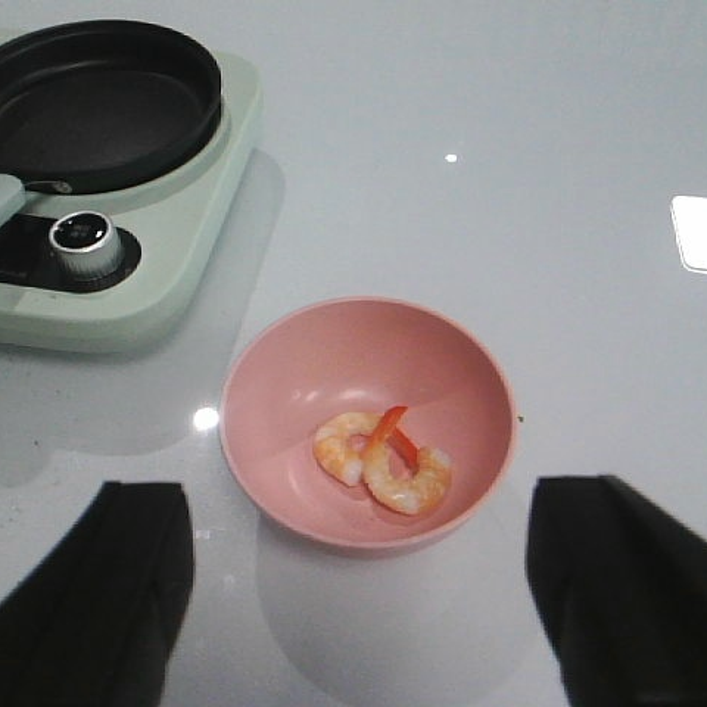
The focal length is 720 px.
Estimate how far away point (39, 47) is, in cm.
48.8
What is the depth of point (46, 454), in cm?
37.4
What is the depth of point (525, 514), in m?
0.352
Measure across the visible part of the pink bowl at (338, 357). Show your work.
Actual size ≈ 13.1 cm
Edge pixels: (221, 424), (514, 424)
Apparent size = 514 − 221 = 293 px
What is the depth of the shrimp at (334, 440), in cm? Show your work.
Actual size ≈ 2.3 cm
Edge pixels: (316, 435), (360, 448)
Apparent size = √((360 − 316)² + (448 − 435)²) = 46 px
Depth = focal length × actual size ÷ apparent size = 720 × 2.3 ÷ 46 = 36.0 cm
